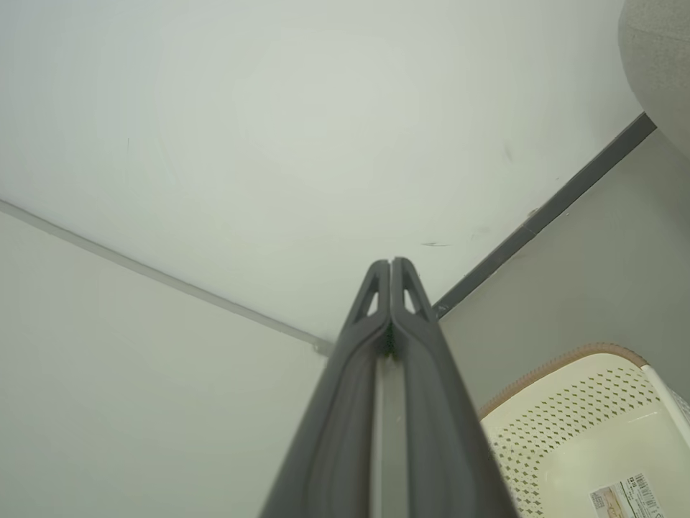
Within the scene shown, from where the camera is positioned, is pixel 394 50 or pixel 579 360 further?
pixel 394 50

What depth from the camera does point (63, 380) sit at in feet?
2.586

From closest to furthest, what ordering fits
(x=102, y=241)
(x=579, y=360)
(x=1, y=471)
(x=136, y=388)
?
(x=579, y=360)
(x=1, y=471)
(x=136, y=388)
(x=102, y=241)

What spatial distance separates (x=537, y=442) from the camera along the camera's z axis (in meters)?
0.542

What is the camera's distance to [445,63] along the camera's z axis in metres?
0.653

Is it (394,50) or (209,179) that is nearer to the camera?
(394,50)

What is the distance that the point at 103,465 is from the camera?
0.712 m

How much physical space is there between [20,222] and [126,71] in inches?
22.82

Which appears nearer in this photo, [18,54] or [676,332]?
[676,332]

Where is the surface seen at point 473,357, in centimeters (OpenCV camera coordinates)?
(32.2, 24.5, 85.0)

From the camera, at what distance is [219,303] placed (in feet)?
3.666

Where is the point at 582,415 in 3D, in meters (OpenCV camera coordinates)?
(0.366, 0.240, 0.497)

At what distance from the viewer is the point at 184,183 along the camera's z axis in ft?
2.888

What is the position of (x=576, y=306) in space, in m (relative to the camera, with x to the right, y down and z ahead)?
(0.454, 0.092, 0.651)

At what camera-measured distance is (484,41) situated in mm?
623

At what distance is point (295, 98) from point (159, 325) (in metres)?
0.689

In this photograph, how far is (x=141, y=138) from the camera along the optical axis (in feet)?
2.660

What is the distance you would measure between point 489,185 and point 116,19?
777 mm

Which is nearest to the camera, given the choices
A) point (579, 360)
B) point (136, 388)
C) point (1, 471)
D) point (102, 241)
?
point (579, 360)

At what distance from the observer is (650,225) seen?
58.9 centimetres

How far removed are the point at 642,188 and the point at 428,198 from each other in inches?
16.51

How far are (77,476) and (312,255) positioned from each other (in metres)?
0.684

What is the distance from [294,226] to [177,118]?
1.092 ft
